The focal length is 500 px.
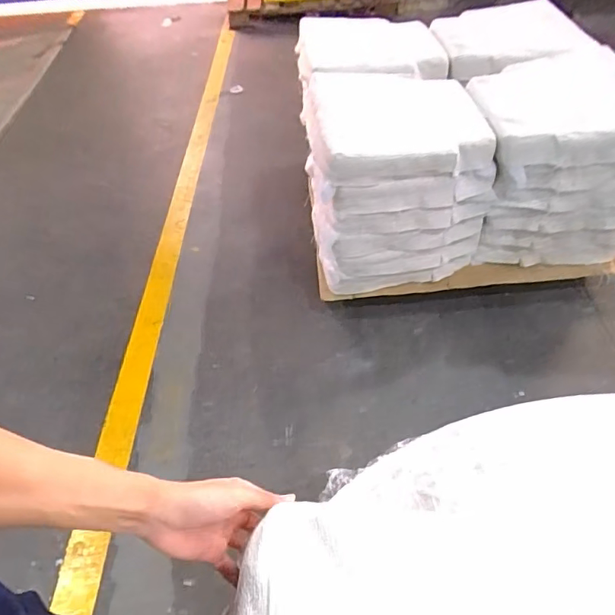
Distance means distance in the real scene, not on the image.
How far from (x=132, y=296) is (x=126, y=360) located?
31.2 centimetres

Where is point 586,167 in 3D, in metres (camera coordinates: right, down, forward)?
(0.783, -0.394, 1.402)

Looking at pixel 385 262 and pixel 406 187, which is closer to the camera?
pixel 406 187

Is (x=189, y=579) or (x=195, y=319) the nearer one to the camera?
(x=189, y=579)

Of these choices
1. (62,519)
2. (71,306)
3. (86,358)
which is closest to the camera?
(62,519)

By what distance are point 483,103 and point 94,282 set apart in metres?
1.63

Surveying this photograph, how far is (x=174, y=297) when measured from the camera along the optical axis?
196.8 cm

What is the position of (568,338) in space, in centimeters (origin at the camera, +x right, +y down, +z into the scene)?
(84.0, 9.9, 161.0)

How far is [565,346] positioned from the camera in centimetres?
159.6

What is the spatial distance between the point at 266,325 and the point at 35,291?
1.05 m

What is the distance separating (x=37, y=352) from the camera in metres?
1.75

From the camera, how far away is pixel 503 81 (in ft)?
5.34

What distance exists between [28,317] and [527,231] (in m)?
1.84

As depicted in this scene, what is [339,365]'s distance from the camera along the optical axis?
1.63 metres

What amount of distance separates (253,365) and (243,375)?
0.05 meters

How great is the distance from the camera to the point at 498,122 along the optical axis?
1392mm

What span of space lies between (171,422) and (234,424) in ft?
0.69

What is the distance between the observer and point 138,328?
184.9cm

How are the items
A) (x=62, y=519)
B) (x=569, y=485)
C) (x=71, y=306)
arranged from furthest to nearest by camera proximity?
1. (x=71, y=306)
2. (x=569, y=485)
3. (x=62, y=519)

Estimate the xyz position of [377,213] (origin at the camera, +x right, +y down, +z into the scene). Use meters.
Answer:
(0.203, -0.272, 1.443)

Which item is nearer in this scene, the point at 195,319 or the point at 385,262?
the point at 385,262

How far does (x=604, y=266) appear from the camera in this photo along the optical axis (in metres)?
1.70

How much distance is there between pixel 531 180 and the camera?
146.5cm
